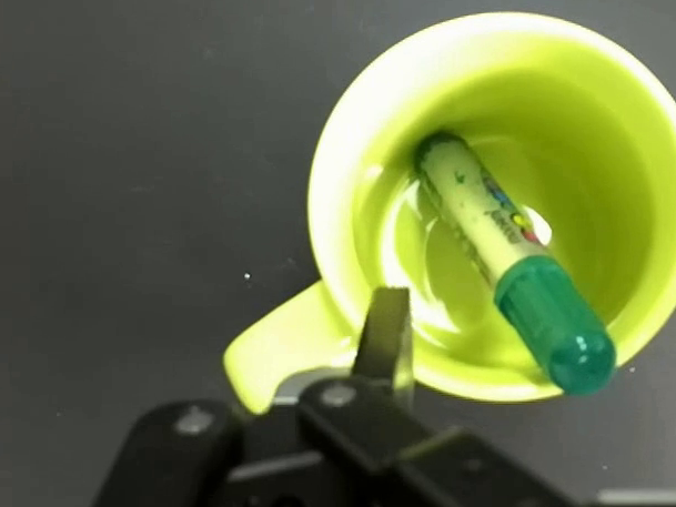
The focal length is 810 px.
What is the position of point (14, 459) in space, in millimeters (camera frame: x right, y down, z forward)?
(-100, 65, 280)

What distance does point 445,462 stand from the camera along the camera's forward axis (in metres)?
0.09

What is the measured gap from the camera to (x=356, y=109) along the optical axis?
0.618 ft

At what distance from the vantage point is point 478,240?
197mm

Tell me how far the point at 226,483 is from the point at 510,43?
0.12m

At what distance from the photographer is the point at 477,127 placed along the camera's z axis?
0.24 m

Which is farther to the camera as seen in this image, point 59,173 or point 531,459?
point 59,173

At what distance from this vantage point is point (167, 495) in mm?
100

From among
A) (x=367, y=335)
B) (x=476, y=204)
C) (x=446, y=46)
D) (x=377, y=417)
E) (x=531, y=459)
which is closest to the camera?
(x=377, y=417)

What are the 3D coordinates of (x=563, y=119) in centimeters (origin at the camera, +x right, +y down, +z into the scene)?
(6.1, -3.6, 21.3)

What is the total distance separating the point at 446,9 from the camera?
27.8 cm

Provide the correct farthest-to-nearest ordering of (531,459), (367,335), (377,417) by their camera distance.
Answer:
1. (531,459)
2. (367,335)
3. (377,417)

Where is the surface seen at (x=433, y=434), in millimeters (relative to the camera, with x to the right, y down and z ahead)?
(12, 22, 101)

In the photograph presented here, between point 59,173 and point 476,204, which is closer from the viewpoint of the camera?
point 476,204

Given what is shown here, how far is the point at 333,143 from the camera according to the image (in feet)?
0.61

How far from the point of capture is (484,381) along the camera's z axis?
0.17m

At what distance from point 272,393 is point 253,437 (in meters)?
0.07

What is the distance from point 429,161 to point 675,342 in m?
0.10

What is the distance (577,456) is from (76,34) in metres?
0.22

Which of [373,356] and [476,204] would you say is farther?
[476,204]

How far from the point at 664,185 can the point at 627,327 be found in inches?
1.34

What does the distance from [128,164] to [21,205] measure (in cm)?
3.7

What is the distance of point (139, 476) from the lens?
0.341 ft
